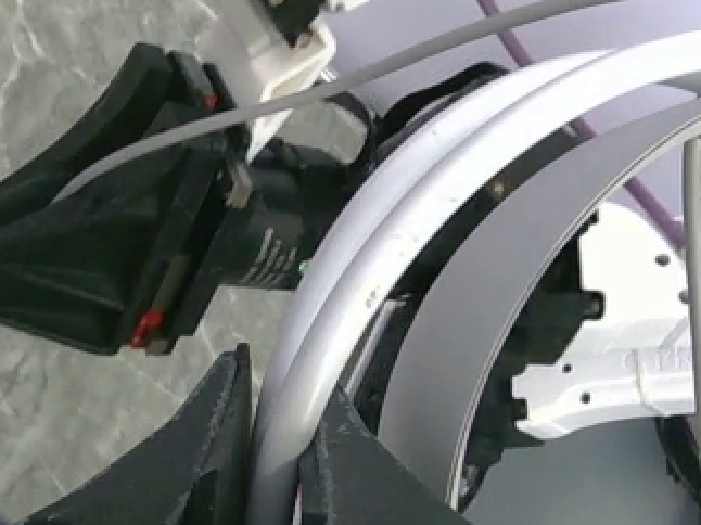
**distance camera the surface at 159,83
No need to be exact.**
29 cm

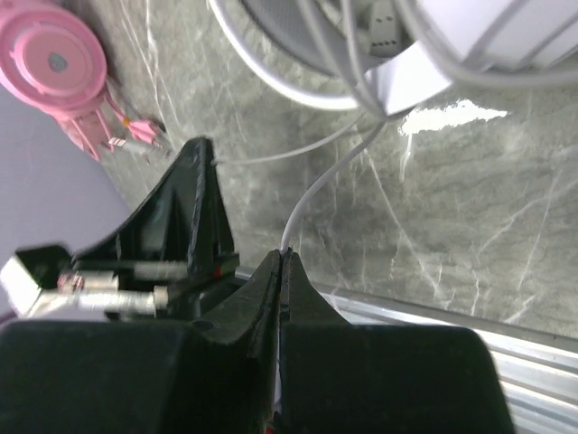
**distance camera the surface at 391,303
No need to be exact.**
29 cm

